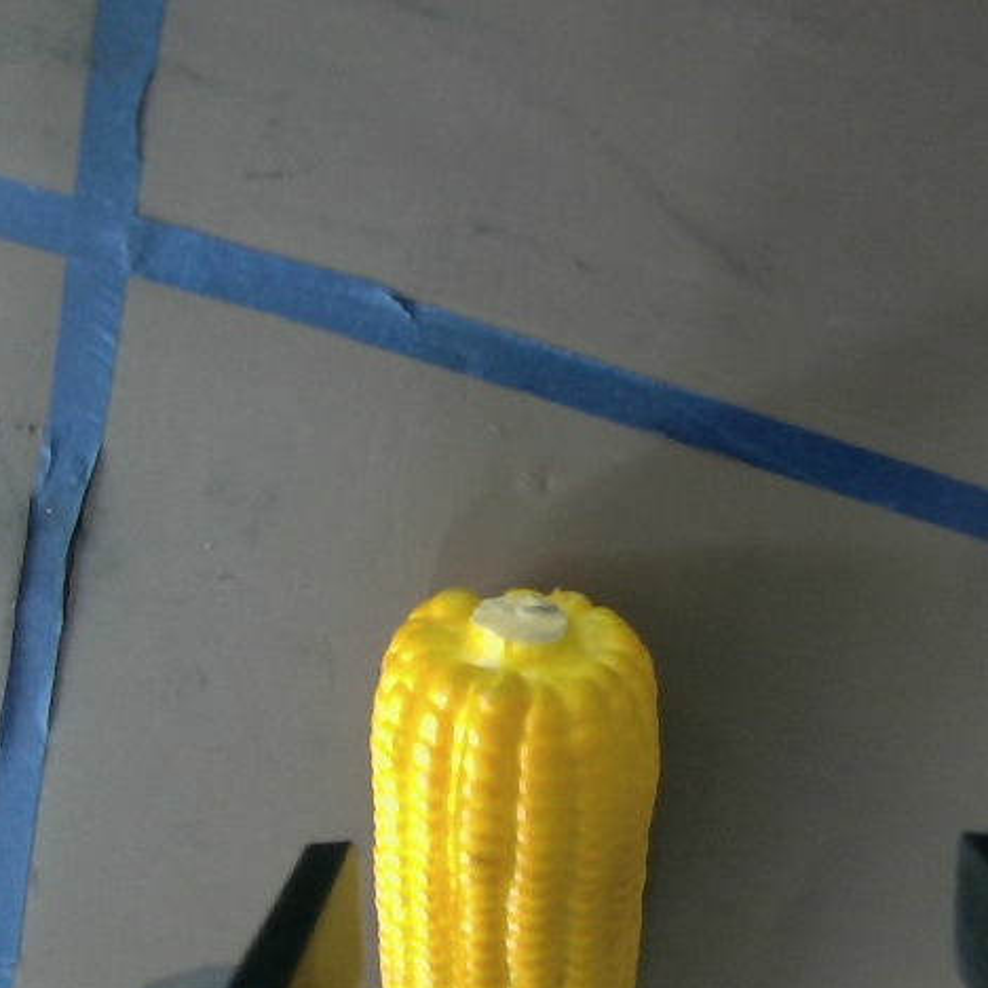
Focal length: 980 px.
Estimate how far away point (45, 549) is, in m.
0.186
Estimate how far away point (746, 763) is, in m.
0.208
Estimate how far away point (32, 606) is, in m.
0.191
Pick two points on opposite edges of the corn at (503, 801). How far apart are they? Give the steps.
Real size ≈ 4.8 cm
Endpoints: (374, 801), (653, 801)
Size in pixels = 653 - 374 = 279 px
